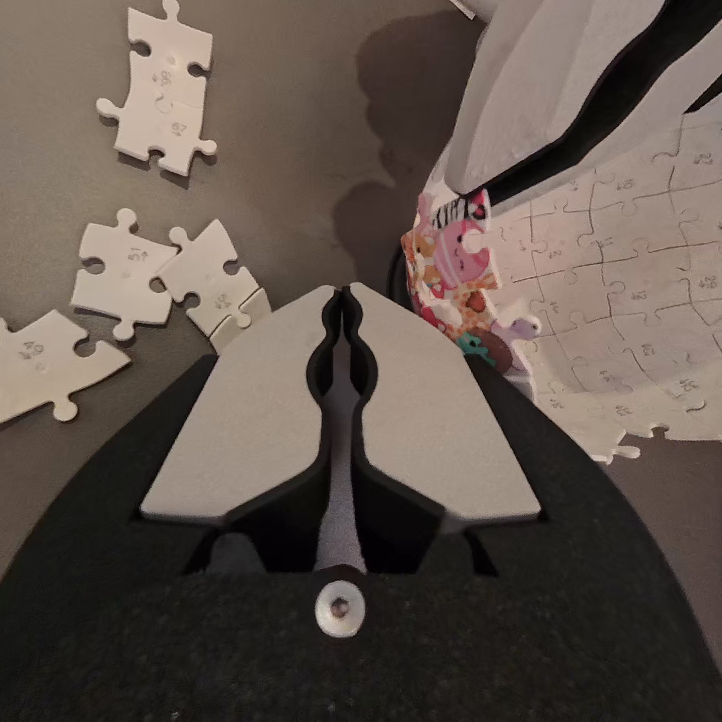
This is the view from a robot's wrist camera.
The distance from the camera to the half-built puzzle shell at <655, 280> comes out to 6 inches.
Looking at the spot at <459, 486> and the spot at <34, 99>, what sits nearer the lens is the spot at <459, 486>.
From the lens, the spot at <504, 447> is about 3 inches away.
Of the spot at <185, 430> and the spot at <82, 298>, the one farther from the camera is the spot at <82, 298>.
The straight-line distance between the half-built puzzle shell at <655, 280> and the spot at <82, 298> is 8 inches.
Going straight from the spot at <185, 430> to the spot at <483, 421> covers 2 inches.
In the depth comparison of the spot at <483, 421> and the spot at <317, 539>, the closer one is the spot at <483, 421>.
